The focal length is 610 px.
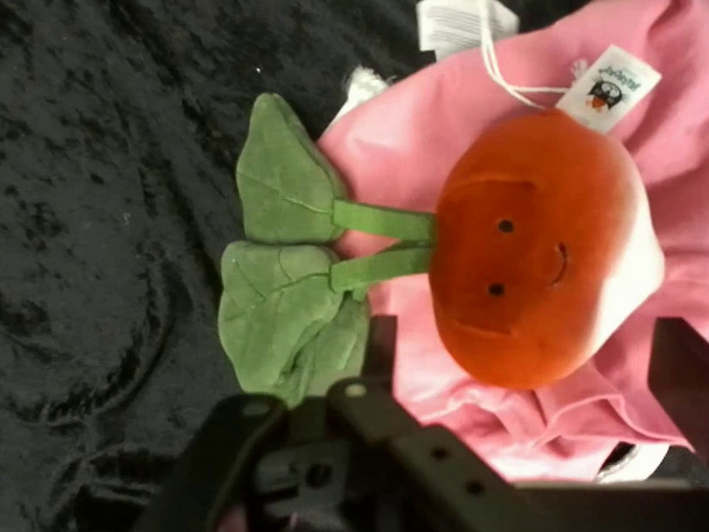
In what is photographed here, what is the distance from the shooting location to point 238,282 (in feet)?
0.806

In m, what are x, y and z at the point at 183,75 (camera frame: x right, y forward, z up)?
(-0.072, 0.268, 0.081)

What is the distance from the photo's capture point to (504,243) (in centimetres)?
16.3

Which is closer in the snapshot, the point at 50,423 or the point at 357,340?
the point at 357,340

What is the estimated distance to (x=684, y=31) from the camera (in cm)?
17.4

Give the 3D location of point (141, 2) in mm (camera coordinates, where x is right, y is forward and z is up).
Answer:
(-87, 259, 108)

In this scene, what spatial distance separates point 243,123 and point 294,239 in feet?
0.230

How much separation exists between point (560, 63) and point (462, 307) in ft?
0.270

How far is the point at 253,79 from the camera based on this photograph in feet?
0.857

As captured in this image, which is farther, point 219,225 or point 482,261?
point 219,225

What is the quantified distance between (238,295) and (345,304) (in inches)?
2.05

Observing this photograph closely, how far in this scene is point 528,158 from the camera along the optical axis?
164 millimetres

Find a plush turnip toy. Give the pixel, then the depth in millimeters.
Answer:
(537, 250), 160 millimeters

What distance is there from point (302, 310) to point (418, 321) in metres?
0.042

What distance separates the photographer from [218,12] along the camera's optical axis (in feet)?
0.832

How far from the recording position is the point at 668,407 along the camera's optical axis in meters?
0.147

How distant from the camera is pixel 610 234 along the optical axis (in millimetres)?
158

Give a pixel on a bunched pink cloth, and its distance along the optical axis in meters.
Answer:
(702, 176), 0.193 meters

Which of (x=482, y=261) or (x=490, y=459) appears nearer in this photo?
(x=482, y=261)
